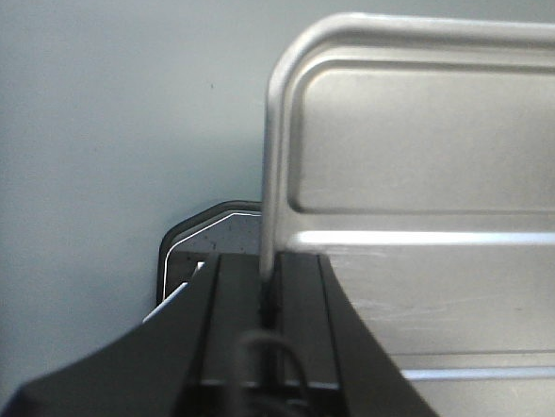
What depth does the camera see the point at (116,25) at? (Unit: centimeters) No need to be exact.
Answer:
86
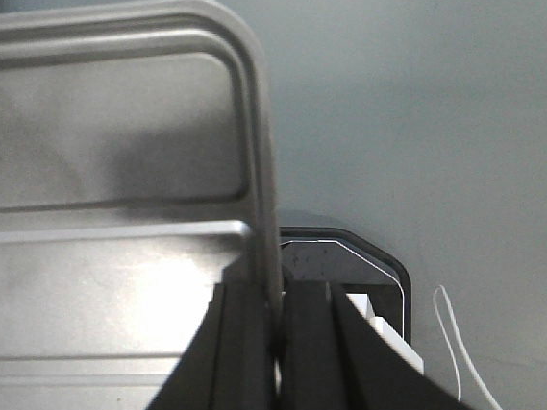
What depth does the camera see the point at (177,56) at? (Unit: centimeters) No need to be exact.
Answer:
11
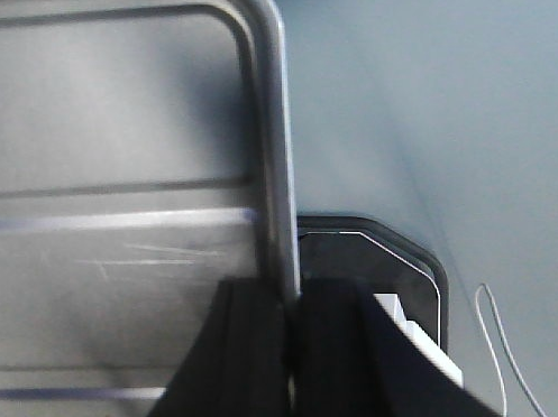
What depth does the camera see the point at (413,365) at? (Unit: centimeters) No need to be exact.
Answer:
9
